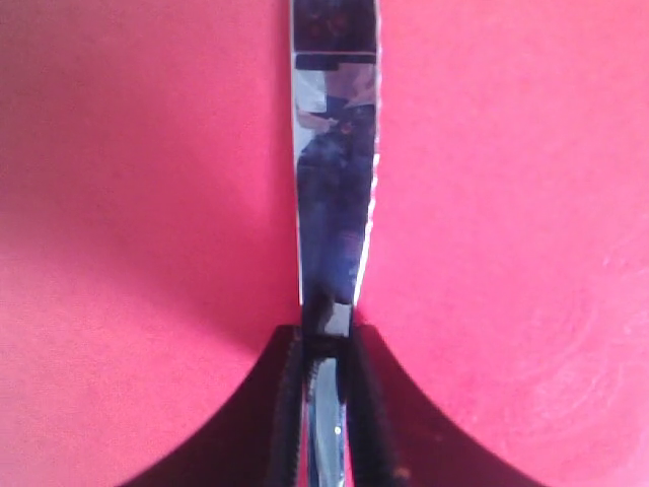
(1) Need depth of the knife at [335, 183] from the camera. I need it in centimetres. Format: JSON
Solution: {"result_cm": 10.1}
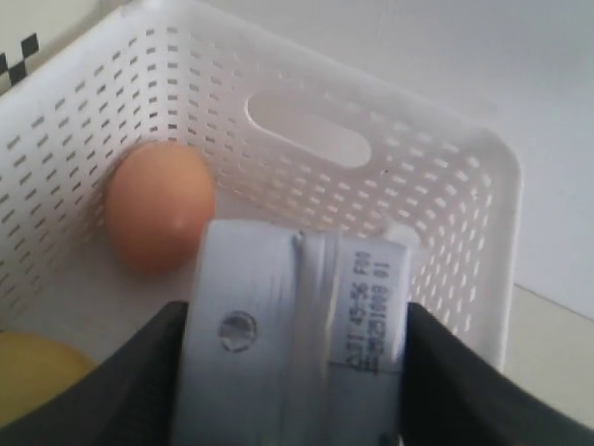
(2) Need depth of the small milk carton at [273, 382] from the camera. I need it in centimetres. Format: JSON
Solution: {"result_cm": 9.2}
